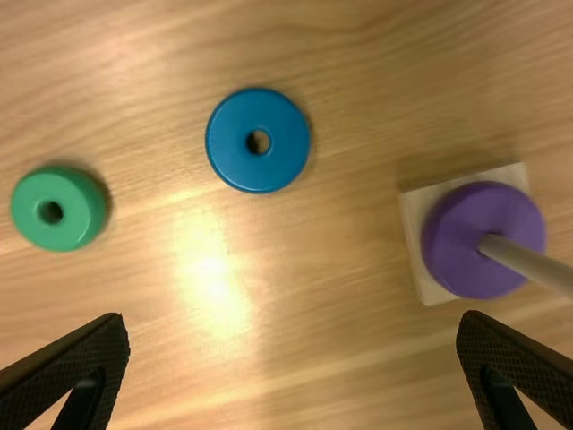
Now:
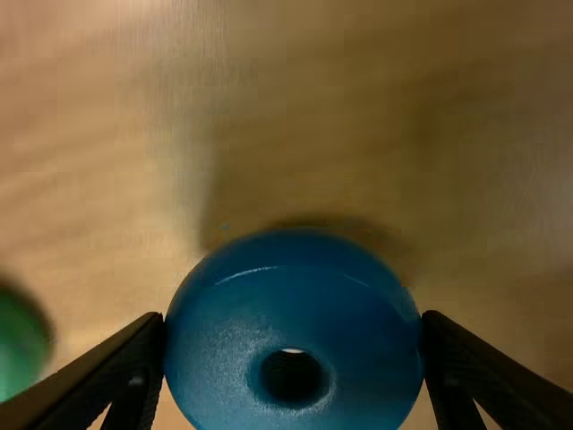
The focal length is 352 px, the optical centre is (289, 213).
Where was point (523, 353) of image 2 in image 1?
[356, 212]
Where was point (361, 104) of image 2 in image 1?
[265, 82]
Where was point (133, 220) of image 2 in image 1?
[164, 135]
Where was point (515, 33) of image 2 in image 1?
[319, 57]
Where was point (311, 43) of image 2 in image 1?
[244, 58]
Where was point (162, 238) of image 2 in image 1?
[177, 144]
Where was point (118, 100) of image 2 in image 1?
[165, 79]
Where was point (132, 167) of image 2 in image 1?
[167, 108]
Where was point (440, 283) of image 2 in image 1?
[308, 169]
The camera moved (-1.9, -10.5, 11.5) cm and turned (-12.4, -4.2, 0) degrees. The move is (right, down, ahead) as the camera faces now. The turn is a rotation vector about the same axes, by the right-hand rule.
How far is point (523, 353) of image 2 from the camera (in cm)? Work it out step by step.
Match in image 1: (356, 212)
Lens distortion: small
Corrected for the turn = (356, 212) rotated by (12.4, 4.2, 0) degrees = (385, 134)
Parallax in y = 134 - 353 = -219 px
Pixels from centre = 134 - 213 = -79 px
Depth = (focal length × move down - pixels from centre × move ahead) / parallax = (352 × (-10.5) - (-79) × 11.5) / (-219) = (-3696 - (-908.5)) / (-219) = -2787.5 / (-219) = 12.7 cm
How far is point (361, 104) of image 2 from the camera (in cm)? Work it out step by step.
Match in image 1: (265, 82)
Lens distortion: small
Corrected for the turn = (265, 82) rotated by (12.4, 4.2, 0) degrees = (290, -14)
Parallax in y = -14 - 104 = -118 px
Pixels from centre = -14 - 213 = -227 px
Depth = (focal length × move down - pixels from centre × move ahead) / parallax = (352 × (-10.5) - (-227) × 11.5) / (-118) = (-3696 - (-2610.5)) / (-118) = -1085.5 / (-118) = 9.2 cm
